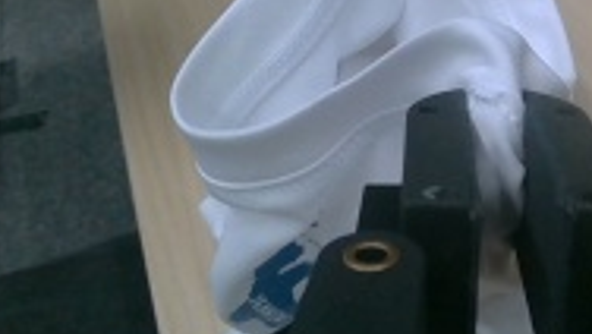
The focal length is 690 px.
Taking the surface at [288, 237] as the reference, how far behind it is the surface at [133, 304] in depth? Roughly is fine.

25 centimetres

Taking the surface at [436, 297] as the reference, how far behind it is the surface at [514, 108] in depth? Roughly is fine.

2 centimetres

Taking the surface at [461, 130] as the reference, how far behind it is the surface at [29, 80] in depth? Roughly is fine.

139 centimetres

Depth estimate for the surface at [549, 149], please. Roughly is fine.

8 centimetres

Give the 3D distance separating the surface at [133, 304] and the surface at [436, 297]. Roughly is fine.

33 centimetres

